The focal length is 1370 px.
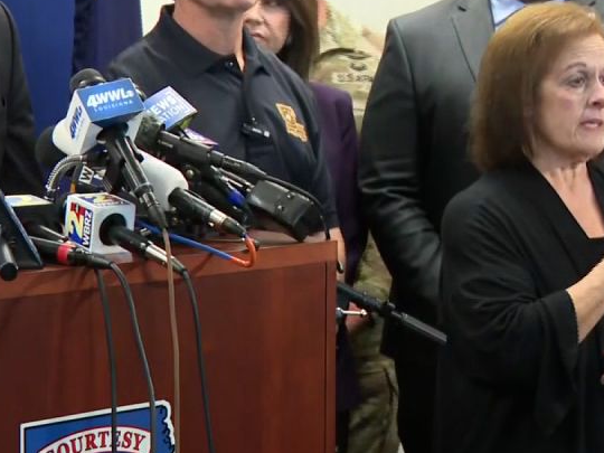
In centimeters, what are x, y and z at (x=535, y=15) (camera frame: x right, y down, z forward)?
(41, -38, 243)

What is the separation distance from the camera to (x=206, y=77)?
2.52 meters

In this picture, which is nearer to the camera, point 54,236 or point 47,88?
point 54,236

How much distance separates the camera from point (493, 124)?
96.2 inches

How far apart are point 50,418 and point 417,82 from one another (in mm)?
1601

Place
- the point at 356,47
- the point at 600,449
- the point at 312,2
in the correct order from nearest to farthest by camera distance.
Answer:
the point at 600,449
the point at 312,2
the point at 356,47

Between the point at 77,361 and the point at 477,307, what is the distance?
940 mm

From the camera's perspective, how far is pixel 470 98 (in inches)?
113

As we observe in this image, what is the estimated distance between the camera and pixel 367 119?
9.70 feet

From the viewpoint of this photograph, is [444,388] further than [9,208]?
Yes

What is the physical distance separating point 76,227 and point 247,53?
3.72 ft

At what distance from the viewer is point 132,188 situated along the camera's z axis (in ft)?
4.99

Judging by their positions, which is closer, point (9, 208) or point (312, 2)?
point (9, 208)

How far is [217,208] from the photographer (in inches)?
65.5

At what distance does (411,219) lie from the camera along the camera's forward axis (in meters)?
2.84

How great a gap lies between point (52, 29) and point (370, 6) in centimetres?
180

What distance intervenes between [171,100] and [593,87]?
3.25ft

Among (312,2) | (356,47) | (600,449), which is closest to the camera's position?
(600,449)

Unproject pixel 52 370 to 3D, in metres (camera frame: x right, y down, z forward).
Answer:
(-0.27, 0.16, 1.49)

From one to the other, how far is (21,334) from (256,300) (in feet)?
1.01

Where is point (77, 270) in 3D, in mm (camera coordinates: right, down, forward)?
(-245, 48, 1507)

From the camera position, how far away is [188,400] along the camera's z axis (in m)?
1.61

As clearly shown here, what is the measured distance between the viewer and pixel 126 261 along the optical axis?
1551 mm
